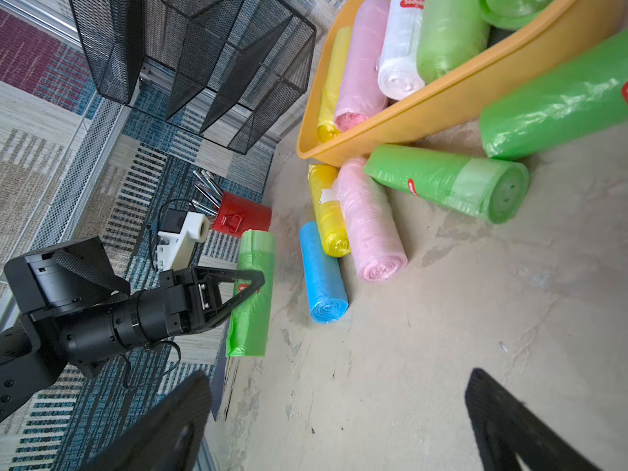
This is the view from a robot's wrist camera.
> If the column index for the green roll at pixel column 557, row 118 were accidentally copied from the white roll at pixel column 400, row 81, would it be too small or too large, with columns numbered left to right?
Too small
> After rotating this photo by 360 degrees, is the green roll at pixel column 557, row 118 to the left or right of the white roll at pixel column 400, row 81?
Right
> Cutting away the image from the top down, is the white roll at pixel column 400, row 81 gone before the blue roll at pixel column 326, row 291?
Yes
